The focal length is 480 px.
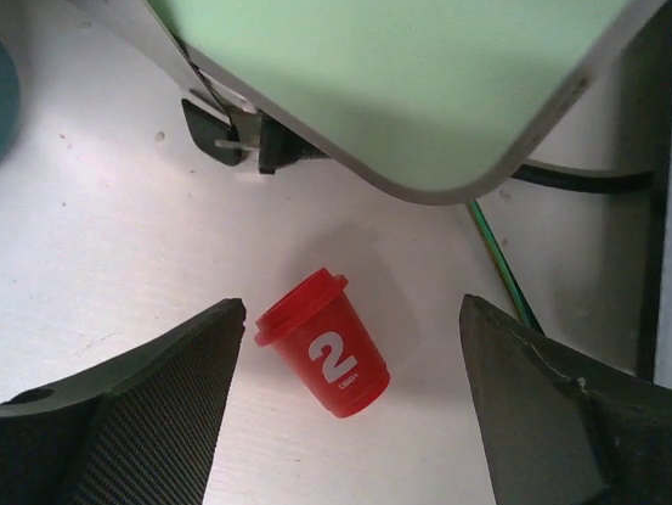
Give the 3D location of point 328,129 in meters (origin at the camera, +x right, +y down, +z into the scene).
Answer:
(-0.002, -0.035, 0.136)

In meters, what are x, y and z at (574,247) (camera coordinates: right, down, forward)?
(0.097, -0.002, 0.190)

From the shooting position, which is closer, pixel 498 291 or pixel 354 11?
pixel 354 11

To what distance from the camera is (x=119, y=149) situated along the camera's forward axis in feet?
0.609

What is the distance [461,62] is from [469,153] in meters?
0.023

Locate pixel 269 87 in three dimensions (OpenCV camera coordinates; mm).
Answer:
(-19, -47, 137)

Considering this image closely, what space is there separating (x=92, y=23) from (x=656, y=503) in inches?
9.04

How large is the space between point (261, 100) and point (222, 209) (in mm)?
55

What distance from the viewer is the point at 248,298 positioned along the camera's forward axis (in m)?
0.178

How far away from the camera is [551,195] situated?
193mm

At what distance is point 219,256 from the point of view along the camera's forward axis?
18.1cm

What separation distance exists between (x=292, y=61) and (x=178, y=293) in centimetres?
9.5

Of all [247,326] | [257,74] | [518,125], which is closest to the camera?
[518,125]

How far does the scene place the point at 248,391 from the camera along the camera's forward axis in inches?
6.79

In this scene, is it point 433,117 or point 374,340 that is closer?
point 433,117

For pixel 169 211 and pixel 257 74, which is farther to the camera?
pixel 169 211

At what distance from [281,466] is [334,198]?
3.94 inches

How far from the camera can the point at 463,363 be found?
0.586 ft

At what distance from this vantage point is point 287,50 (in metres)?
0.126

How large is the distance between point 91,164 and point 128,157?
0.014 m

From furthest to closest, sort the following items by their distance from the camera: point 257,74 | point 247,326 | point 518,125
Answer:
point 247,326 > point 257,74 > point 518,125

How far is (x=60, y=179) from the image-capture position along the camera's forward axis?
0.182 m

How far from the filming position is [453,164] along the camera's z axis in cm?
12.4
